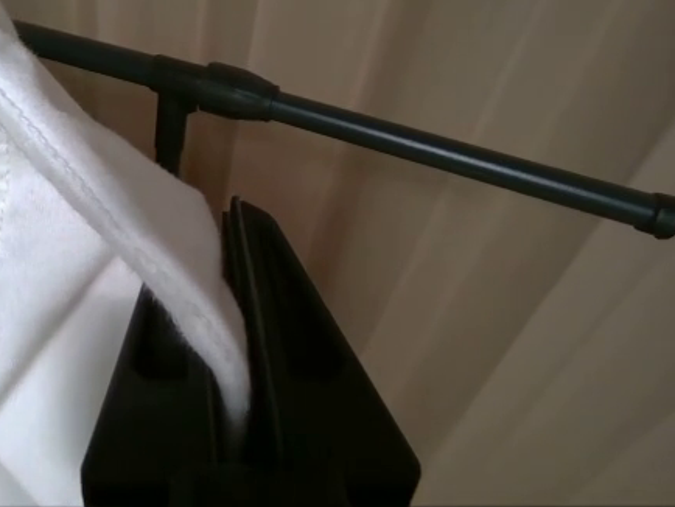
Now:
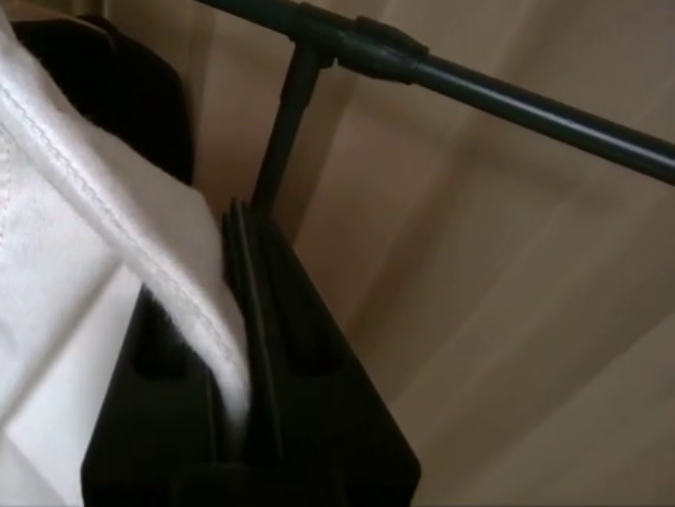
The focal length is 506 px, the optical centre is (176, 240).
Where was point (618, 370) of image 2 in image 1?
[515, 347]
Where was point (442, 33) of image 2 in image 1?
[305, 62]
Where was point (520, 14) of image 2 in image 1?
[368, 40]
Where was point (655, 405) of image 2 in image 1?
[550, 372]
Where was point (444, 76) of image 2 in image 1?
[297, 112]
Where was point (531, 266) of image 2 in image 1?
[424, 264]
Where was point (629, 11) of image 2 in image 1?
[455, 30]
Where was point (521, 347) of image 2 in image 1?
[431, 340]
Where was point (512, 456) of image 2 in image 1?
[445, 443]
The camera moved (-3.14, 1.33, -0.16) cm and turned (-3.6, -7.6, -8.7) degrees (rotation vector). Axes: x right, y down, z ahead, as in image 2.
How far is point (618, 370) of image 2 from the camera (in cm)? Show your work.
Same point in image 1: (515, 347)
Lens distortion: too large to triangulate
Estimated depth ≈ 55.9 cm
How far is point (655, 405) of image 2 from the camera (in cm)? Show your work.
Same point in image 1: (550, 372)
Lens distortion: too large to triangulate
Estimated depth ≈ 55.2 cm
